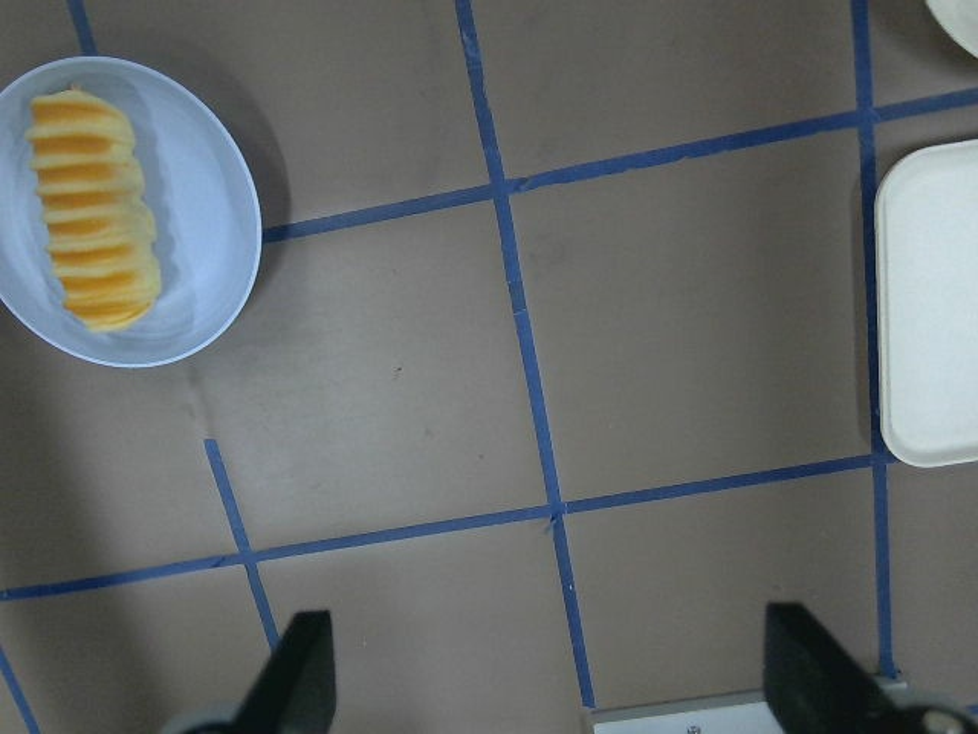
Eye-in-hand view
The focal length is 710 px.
Where is the bread vertically relative to where my hand is pointing, in the wrist camera image?

up: 122 mm

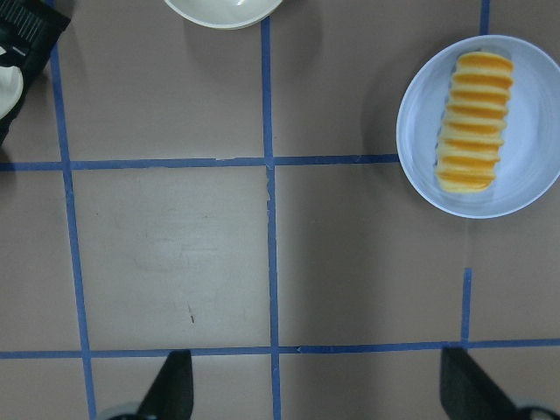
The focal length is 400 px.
Where is the bread vertically relative to where my hand is pointing, in the wrist camera image?

up: 104 mm

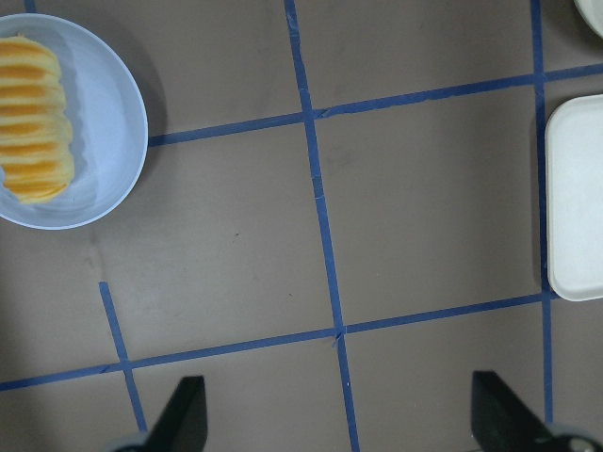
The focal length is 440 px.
Where is the bread vertically relative to where my hand is pointing, in the wrist camera image?

up: 118 mm

